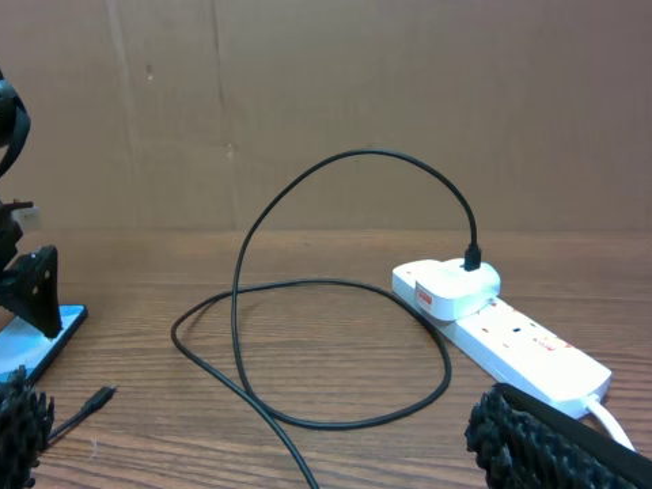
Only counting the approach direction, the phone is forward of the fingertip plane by 10.4 inches.
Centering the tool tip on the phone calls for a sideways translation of 9.5 inches to the left.
